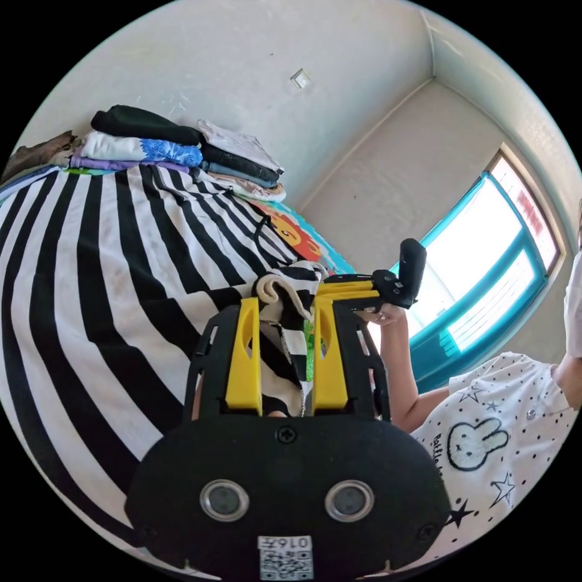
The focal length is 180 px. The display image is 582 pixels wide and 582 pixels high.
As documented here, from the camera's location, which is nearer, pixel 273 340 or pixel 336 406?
pixel 336 406

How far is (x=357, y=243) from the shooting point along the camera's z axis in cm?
201.8

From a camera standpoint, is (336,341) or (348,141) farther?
(348,141)

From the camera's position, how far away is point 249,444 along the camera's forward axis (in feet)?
0.135

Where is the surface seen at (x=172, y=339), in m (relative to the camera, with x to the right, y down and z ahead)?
(-0.152, 0.061, 0.191)

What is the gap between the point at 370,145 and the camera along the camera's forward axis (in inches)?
64.36

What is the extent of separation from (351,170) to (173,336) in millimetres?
2433

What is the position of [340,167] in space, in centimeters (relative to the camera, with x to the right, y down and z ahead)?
(61.8, -157.6, 187.5)

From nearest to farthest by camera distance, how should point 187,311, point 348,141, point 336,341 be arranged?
point 336,341 < point 187,311 < point 348,141

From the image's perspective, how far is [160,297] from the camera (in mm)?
215

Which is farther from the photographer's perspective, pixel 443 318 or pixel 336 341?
pixel 443 318

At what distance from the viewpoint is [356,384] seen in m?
0.065

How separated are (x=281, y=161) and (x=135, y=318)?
64.14 inches

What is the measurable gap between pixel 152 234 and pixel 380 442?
16.55 inches

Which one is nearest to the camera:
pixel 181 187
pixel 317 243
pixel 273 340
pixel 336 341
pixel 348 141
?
pixel 336 341

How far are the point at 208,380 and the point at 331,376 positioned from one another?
0.176 ft

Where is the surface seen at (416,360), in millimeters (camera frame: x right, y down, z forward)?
(1856, 1001, 2078)

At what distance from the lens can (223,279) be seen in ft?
1.046

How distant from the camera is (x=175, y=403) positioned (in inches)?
5.73

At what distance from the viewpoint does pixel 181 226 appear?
13.58 inches

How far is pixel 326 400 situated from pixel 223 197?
70.1 cm

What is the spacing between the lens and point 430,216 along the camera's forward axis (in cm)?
156.5

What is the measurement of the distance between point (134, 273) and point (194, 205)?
12.81 inches
